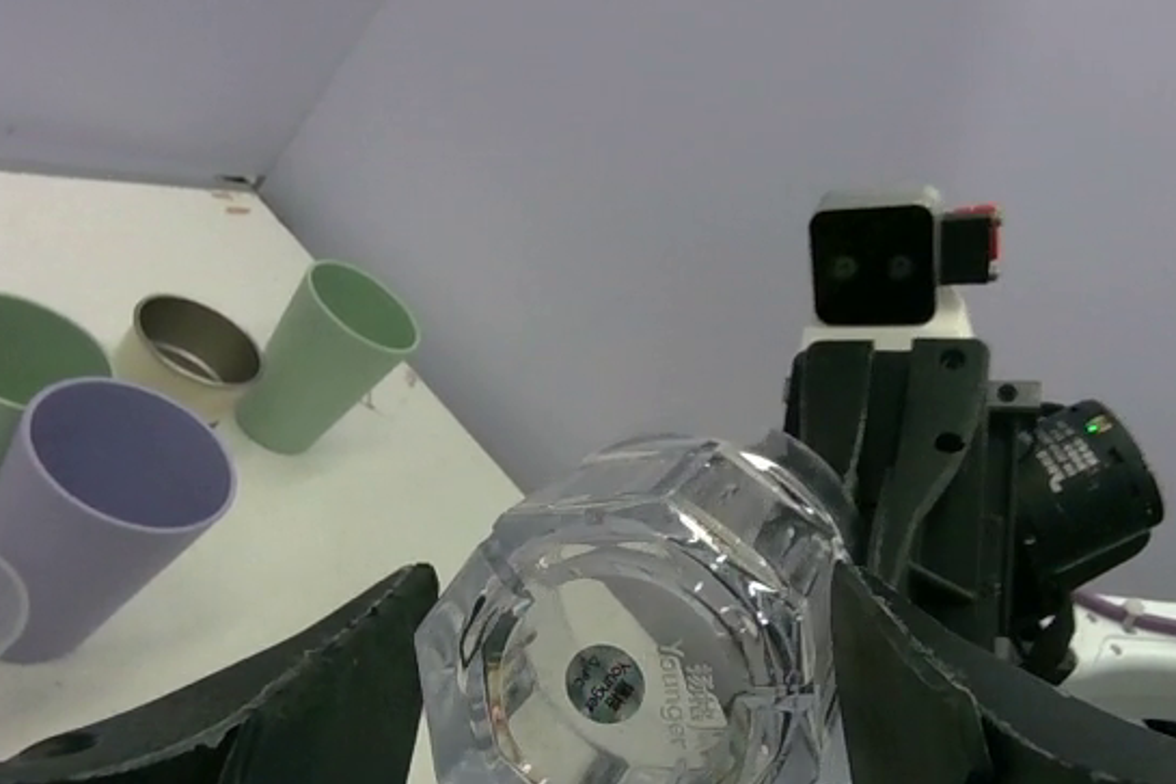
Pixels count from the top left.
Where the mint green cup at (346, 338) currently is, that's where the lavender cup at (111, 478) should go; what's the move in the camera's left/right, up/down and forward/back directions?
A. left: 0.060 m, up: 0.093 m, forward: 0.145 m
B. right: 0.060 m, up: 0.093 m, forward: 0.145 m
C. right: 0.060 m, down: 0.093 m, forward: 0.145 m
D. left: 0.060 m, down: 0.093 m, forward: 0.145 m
B

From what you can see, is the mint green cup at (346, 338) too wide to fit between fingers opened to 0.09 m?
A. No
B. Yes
A

